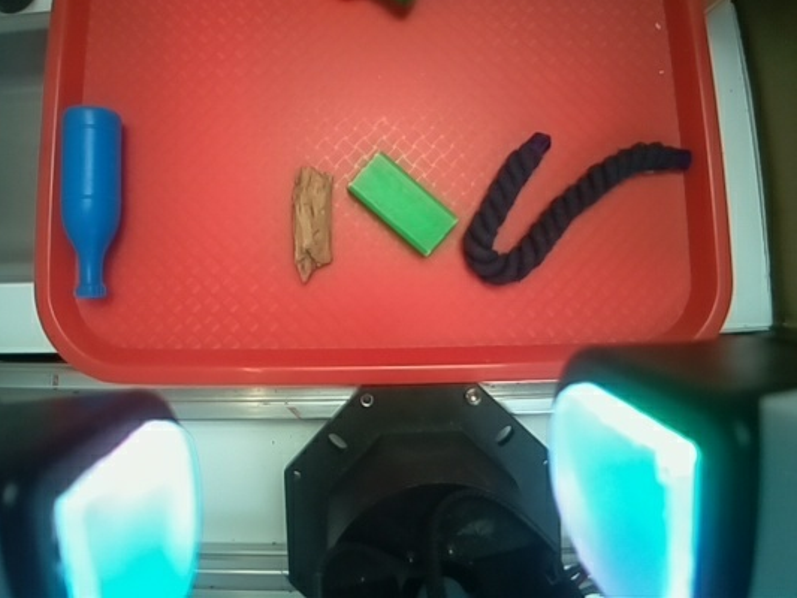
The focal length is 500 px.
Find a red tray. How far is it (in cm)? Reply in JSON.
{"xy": [223, 91], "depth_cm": 29.7}
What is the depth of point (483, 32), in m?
0.30
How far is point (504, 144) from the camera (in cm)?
29.8
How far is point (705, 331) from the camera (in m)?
0.28
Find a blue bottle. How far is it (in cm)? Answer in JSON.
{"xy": [91, 192], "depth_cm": 26.8}
